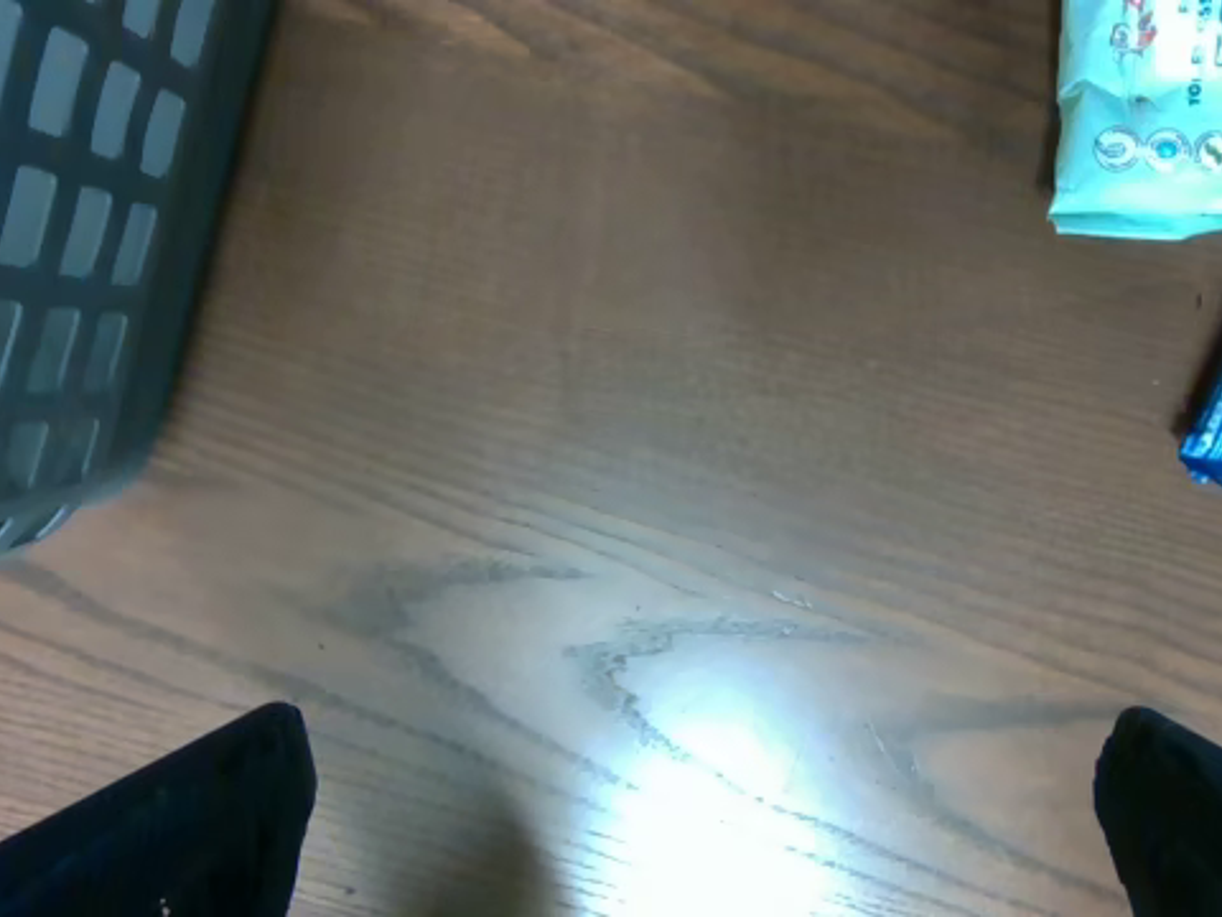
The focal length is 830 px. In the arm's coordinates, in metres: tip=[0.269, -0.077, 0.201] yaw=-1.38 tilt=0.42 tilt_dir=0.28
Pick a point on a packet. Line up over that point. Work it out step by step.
Packet: pixel (1177, 64)
Spot straight below the gripper: (715, 529)
Gap right in the image ≈ 0.144 m
Gap up in the image ≈ 0.153 m
Image right, in the arm's axes = (cos(yaw), sin(yaw)) = (cos(-1.38), sin(-1.38)) = (0.190, -0.982)
Image up, in the arm's axes = (-sin(yaw), cos(yaw)) = (0.982, 0.190)
Move = gap right * image right + gap up * image up = 0.144 * (0.190, -0.982) + 0.153 * (0.982, 0.190) = (0.178, -0.112) m
New position = tip + move = (0.269, -0.077) + (0.178, -0.112) = (0.447, -0.189) m
Length of the move = sqrt(0.178^2 + (-0.112)^2) = 0.210 m
Lined up before the move (within 0.02 m)? 0.210 >= 0.02, so no
